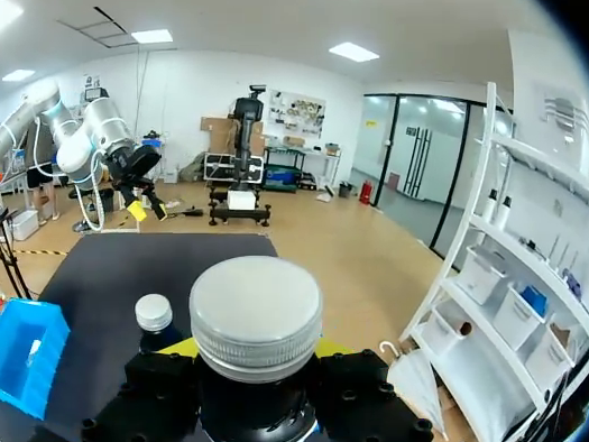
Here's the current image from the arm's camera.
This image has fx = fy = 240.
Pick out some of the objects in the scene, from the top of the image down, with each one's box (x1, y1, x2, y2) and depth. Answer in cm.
cardboard box: [201, 118, 265, 156], 360.0 cm
cardboard box: [284, 136, 305, 147], 423.6 cm
red fire extinguisher: [359, 179, 372, 205], 417.0 cm
black trash can: [339, 182, 353, 199], 423.6 cm
black trash can: [99, 188, 114, 213], 236.0 cm
white plastic bin: [422, 307, 463, 356], 107.8 cm

